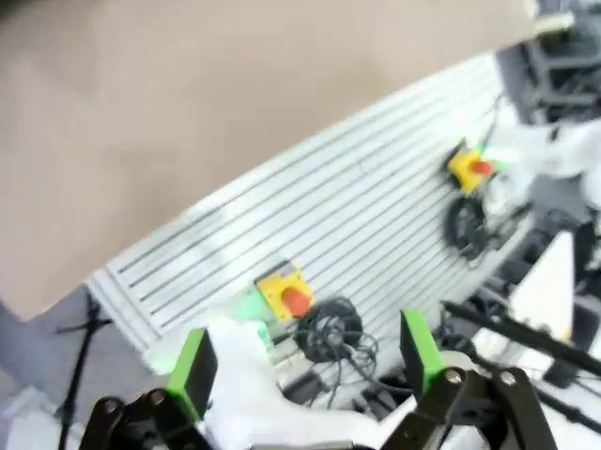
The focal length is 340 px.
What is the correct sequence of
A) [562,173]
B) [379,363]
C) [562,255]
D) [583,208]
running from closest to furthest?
[562,173] < [379,363] < [562,255] < [583,208]

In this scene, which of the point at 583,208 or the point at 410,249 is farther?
the point at 583,208

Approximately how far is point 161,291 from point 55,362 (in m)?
1.15

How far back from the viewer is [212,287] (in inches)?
22.46

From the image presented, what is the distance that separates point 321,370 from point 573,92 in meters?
2.60

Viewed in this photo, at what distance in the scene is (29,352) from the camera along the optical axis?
1.07 m

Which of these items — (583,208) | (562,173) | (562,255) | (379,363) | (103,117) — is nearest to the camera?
(103,117)

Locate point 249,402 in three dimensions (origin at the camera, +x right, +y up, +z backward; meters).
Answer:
(-0.067, -0.212, -0.382)

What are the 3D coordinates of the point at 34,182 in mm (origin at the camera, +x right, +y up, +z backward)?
(-312, 57, -305)

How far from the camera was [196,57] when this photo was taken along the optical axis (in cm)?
35.5

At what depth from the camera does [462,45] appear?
51.7 cm

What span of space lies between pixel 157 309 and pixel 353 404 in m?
0.53

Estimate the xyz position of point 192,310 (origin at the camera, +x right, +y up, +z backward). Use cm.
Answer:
(-19.4, -13.9, -56.3)

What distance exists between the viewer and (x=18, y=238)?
0.31 metres

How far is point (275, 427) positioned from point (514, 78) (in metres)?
2.48

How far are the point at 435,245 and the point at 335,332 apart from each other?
31.8cm

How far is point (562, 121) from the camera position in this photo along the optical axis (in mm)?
2100

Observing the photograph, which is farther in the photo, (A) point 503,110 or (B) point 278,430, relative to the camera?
(A) point 503,110

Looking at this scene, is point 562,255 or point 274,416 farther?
point 562,255

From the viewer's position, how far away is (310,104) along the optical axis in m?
0.43

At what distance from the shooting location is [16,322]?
1.03 meters

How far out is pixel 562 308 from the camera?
102.2cm

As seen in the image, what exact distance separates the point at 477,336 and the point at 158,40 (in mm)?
922
